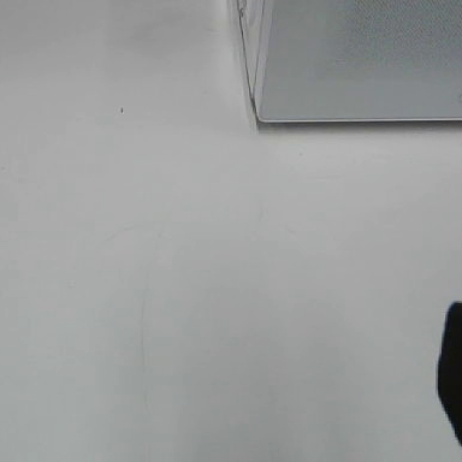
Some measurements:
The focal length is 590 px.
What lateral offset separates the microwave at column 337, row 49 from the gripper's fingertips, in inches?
right 4.3
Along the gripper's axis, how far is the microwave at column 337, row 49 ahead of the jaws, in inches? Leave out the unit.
15.6
